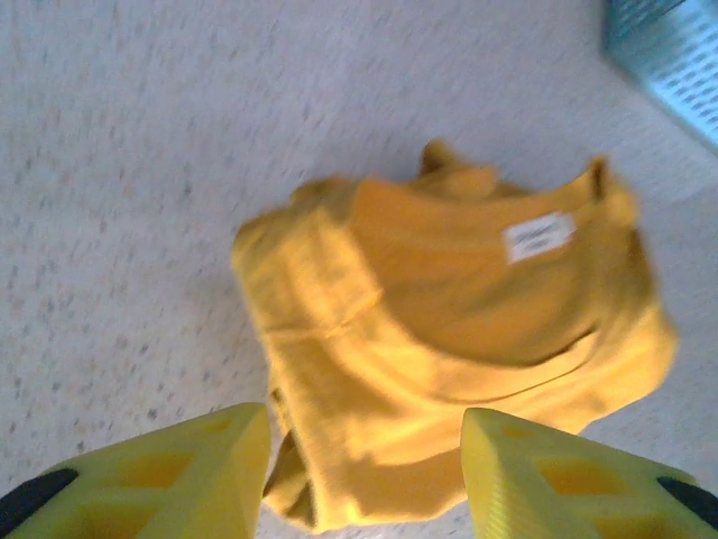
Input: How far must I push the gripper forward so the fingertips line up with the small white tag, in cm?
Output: Something like 12.7 centimeters.
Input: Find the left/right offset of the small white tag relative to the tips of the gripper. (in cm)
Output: Estimate: 7.9 centimeters right.
